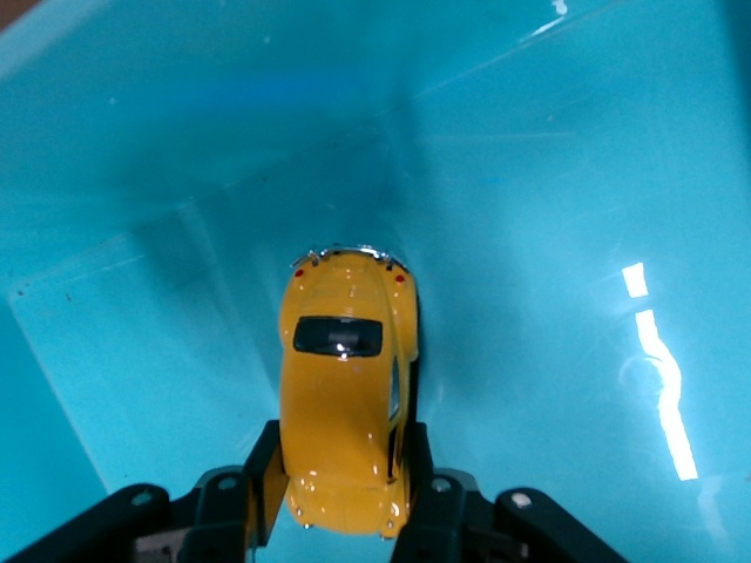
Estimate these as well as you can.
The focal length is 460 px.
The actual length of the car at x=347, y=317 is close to 9.3 centimetres.
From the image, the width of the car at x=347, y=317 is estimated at 4.0 centimetres.
